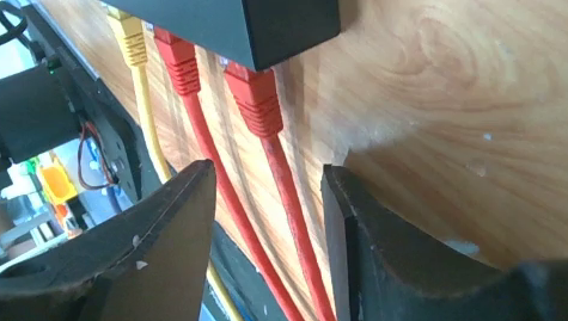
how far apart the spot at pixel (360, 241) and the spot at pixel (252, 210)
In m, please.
Looks like 0.129 m.
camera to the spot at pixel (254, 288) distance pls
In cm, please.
26.9 cm, roughly.
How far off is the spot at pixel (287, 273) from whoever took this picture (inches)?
About 8.7 in.
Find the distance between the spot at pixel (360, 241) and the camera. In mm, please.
The camera is 95 mm from the spot at pixel (360, 241).
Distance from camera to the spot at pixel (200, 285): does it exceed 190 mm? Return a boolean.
false
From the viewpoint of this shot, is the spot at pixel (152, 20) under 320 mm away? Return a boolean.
true
